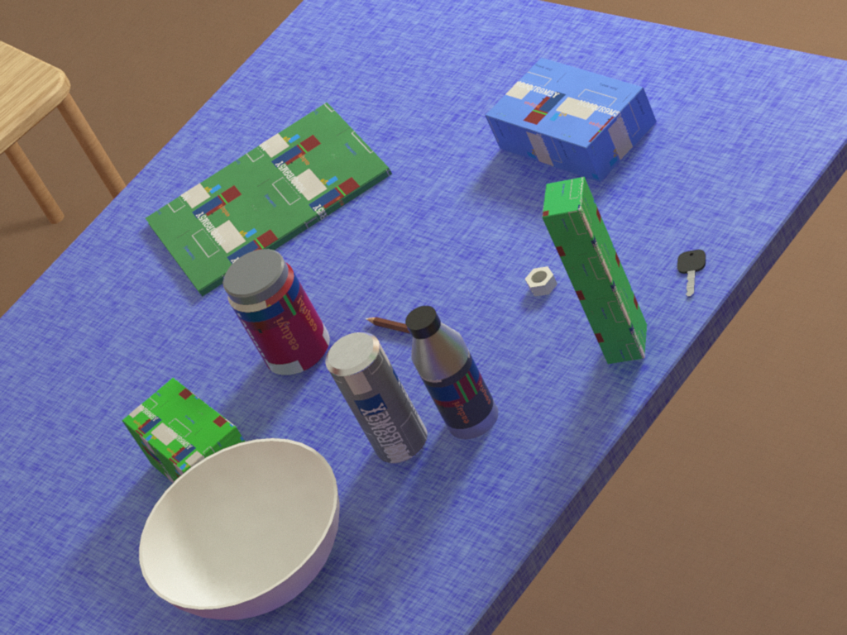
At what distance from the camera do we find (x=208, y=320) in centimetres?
238.7

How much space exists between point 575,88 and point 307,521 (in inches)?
22.00

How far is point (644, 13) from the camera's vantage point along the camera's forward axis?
12.604 feet

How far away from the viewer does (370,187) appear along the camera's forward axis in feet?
8.016

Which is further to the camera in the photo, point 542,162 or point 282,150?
point 282,150

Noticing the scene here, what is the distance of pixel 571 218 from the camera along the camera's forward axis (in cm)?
199.7

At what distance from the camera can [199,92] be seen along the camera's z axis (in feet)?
13.647

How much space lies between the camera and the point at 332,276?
7.756 feet

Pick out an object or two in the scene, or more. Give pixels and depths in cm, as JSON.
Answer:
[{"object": "box", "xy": [179, 430], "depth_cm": 217.4}, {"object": "bowl", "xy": [242, 530], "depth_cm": 213.9}]

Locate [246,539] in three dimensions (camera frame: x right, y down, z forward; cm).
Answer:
(-16.7, 20.9, 213.3)

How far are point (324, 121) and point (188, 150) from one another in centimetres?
17.9

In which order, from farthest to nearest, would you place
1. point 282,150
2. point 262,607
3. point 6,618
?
point 282,150, point 6,618, point 262,607

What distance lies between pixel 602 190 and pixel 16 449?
663mm

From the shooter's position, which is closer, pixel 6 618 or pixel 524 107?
pixel 6 618

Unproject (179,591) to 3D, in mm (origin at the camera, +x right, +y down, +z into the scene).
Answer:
(-223, 251, 2076)

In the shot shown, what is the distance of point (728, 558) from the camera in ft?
9.724

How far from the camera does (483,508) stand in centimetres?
205.8

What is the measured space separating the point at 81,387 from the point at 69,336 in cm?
8.9
